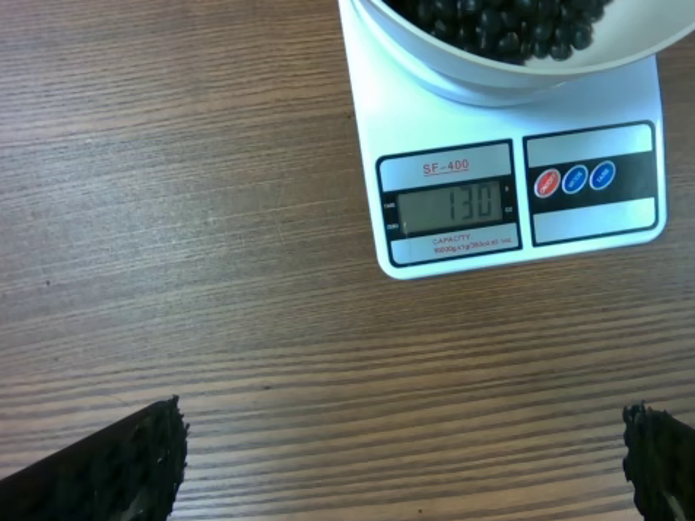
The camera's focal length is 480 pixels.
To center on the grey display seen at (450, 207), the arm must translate right.
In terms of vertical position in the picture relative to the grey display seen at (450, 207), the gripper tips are further down.
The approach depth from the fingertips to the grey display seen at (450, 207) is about 15 cm.
